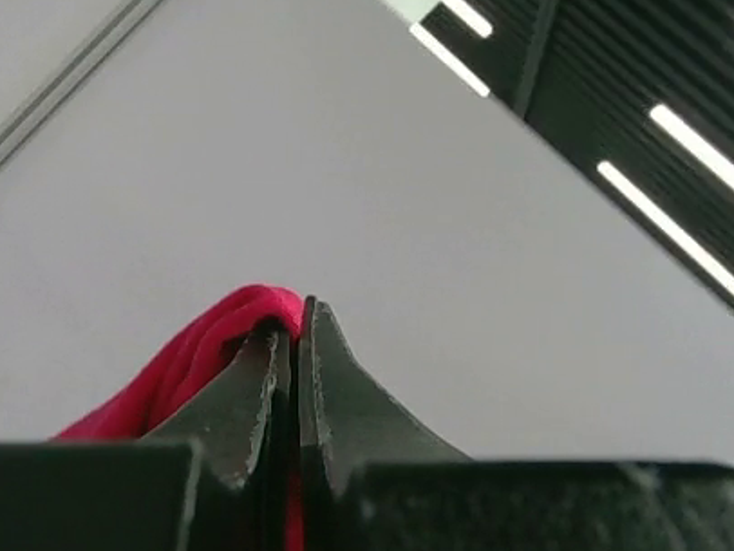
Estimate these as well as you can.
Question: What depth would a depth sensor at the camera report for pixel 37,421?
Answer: 82.3 cm

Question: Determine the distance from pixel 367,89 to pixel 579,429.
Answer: 42.6 cm

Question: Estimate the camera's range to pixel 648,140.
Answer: 343.2 cm

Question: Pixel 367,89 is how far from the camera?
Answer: 79.8 cm

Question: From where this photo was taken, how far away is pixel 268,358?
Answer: 11.3 cm

